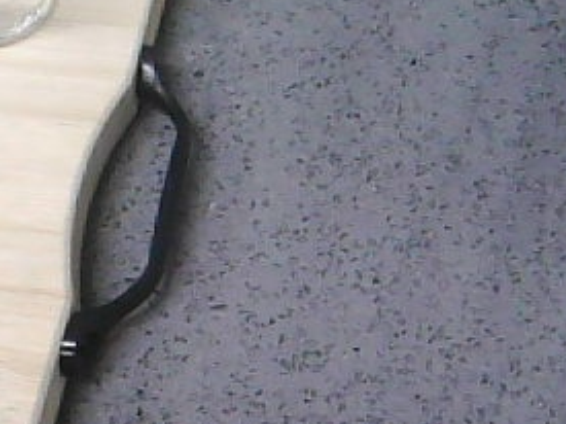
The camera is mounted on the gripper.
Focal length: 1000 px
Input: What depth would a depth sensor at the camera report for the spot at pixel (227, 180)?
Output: 31.7 cm
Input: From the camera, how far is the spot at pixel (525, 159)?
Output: 32.1 cm
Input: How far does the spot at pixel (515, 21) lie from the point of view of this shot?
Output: 35.5 cm
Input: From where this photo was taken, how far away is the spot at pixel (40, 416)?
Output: 25.6 cm
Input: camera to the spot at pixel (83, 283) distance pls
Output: 29.6 cm
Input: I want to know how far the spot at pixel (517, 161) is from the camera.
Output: 32.1 cm
